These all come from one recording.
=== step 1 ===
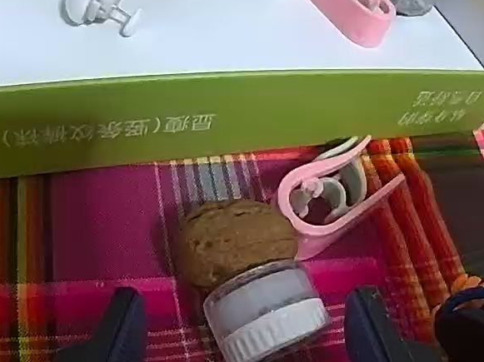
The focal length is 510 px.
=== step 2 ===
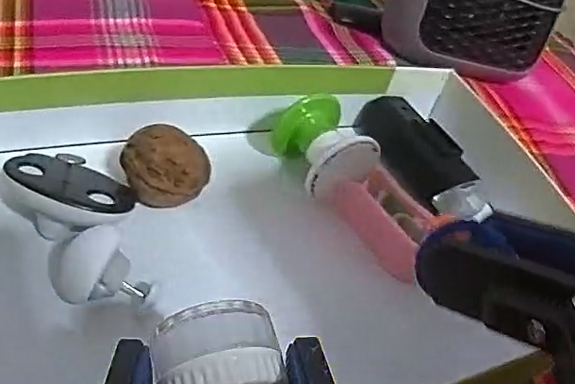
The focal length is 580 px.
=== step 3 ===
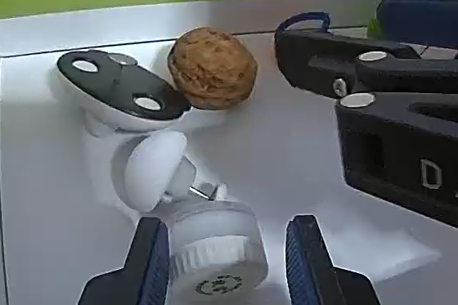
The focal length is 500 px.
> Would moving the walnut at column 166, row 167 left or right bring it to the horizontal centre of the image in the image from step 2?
right
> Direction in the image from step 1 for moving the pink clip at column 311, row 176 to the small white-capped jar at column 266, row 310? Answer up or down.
down
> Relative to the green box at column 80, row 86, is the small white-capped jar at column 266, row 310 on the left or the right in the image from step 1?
right
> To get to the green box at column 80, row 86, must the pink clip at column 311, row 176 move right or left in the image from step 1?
left
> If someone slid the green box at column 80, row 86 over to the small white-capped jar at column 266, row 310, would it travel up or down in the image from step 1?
down
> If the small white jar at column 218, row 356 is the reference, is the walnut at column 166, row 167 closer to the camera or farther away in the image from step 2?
farther
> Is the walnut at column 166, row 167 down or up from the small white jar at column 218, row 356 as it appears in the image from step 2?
up
